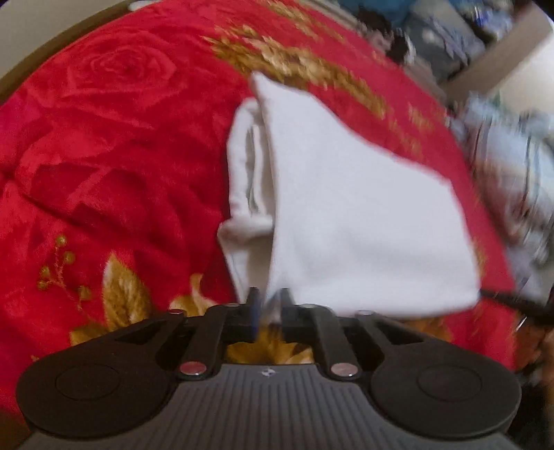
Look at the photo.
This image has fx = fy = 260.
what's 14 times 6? it's 84
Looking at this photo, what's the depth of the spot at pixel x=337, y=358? About 65 mm
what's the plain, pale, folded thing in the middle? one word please cloth
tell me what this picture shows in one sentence a black gripper is close to a folded white cloth lying on red fabric with a gold floral pattern.
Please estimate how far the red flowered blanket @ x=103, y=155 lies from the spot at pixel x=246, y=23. About 528 mm
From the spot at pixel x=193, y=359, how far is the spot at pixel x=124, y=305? About 117 mm
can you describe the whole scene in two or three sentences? a plain white cloth lies loosely folded on a red fabric decorated with gold leaves and flowers. the dark jaws of a gripper reach in from the bottom edge. the background on the right is blurry.
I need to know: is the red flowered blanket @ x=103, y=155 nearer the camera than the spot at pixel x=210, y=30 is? Yes
